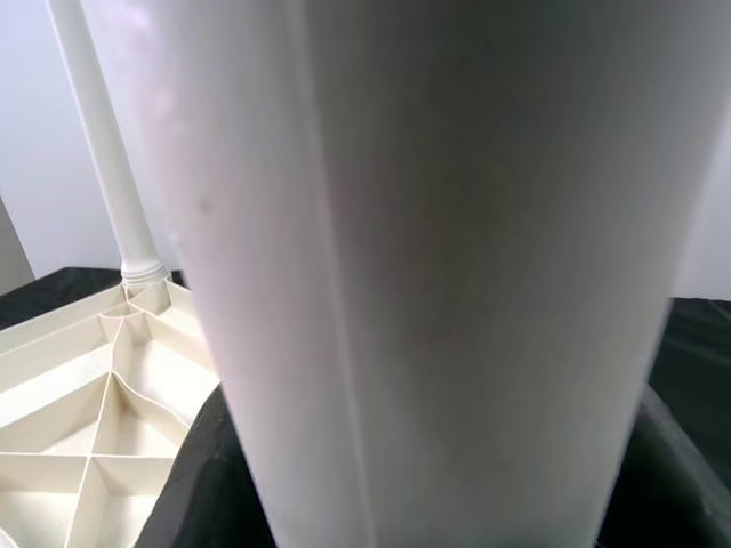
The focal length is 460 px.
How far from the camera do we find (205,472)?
0.201 feet

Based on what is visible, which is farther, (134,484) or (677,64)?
(134,484)

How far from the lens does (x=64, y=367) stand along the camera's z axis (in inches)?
15.39

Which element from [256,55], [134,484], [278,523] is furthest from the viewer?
[134,484]

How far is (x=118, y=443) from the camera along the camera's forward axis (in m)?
0.294

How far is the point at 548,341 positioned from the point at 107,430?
32.1 cm

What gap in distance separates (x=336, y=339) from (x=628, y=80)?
0.036 metres

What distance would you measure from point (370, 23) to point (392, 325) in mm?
27

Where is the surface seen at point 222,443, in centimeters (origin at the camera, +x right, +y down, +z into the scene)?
(-2.0, 2.5, 6.4)

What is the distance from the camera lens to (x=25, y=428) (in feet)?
0.981

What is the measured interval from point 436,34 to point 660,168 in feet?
0.087

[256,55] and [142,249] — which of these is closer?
[256,55]

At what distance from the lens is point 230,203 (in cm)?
4.5

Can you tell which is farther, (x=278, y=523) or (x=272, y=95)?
(x=278, y=523)

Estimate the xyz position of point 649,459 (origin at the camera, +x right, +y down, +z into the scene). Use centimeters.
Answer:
(3.9, 2.6, 6.3)

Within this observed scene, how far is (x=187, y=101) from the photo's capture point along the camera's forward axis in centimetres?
4.2

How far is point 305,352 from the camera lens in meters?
0.050

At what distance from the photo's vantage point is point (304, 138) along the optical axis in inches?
1.58

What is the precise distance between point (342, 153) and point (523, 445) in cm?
4.1

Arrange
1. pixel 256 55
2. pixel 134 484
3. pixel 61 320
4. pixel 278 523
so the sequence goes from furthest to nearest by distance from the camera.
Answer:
pixel 61 320, pixel 134 484, pixel 278 523, pixel 256 55

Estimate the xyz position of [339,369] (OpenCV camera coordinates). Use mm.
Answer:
(-3, 11, 50)

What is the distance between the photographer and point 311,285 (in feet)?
0.152
